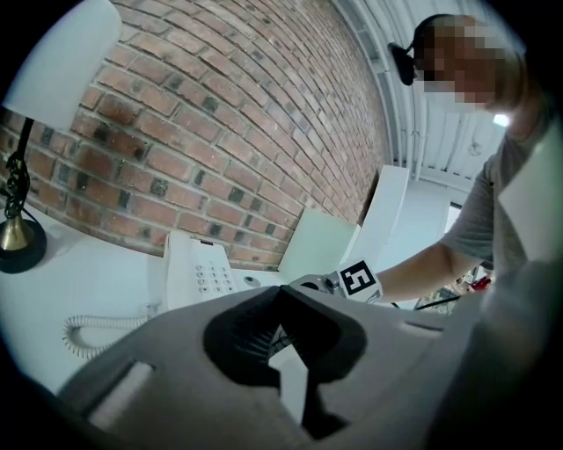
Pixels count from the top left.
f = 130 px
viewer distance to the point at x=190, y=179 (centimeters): 28.2
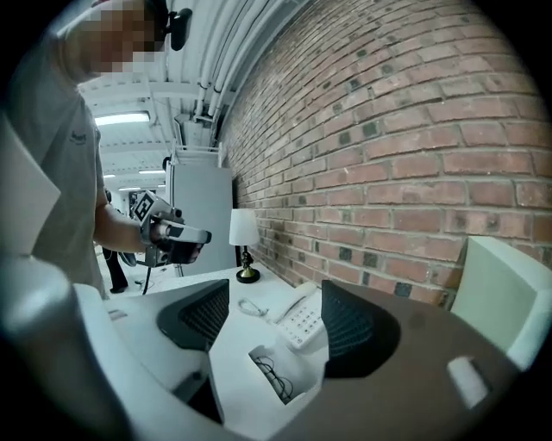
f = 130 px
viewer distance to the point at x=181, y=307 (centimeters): 4.3
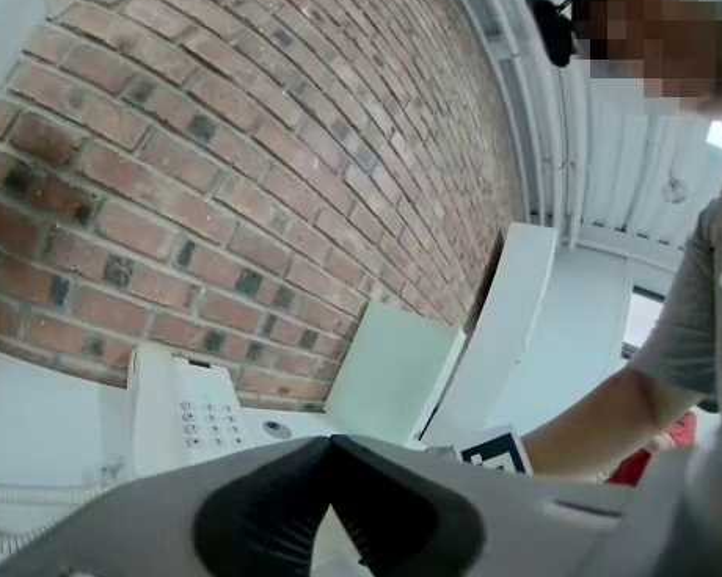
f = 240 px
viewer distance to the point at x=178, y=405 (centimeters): 21.9
